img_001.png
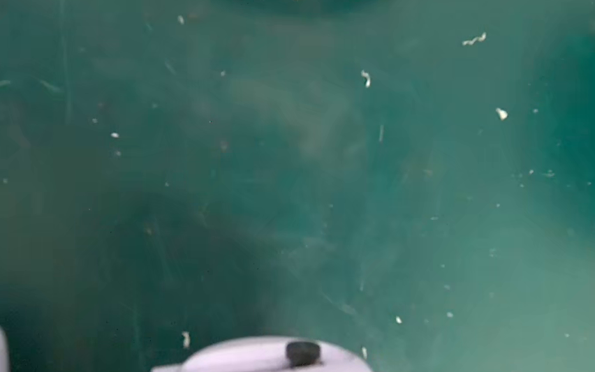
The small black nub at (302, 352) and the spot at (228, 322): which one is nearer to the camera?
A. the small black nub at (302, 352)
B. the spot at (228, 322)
A.
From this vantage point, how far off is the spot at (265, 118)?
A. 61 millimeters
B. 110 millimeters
B.
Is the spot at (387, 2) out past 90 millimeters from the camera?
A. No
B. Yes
B.
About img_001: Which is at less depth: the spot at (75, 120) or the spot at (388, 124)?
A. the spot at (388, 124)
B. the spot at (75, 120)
B.
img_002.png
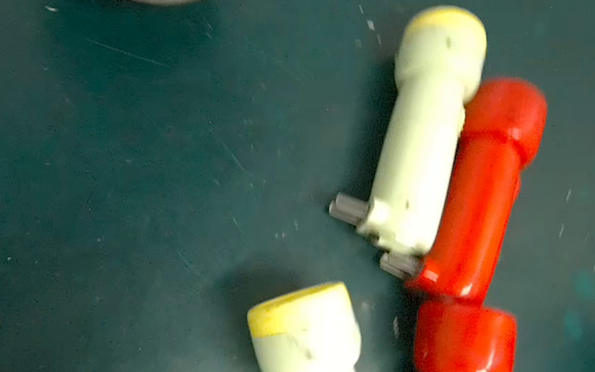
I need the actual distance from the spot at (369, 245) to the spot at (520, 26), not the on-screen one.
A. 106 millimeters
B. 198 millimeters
B.
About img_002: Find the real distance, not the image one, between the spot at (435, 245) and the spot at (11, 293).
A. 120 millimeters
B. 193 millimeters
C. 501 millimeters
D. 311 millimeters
B.
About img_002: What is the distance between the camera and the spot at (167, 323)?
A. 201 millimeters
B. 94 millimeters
A.
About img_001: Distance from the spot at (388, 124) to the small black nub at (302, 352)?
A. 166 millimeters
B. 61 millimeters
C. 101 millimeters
B.
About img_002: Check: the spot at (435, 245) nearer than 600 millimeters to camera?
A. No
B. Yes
B.
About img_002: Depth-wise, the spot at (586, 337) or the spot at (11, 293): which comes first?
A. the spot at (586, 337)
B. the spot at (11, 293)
B.
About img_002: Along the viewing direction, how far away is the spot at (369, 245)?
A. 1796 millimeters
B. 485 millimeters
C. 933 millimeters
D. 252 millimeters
D.
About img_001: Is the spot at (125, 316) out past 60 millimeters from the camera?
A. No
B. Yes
B.
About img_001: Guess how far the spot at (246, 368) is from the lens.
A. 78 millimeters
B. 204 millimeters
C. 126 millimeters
A.
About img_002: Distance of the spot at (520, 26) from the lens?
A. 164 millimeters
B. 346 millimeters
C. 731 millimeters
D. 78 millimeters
B.
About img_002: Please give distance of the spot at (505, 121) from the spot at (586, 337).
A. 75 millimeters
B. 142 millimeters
B.
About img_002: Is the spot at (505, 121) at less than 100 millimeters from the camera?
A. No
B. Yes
A.
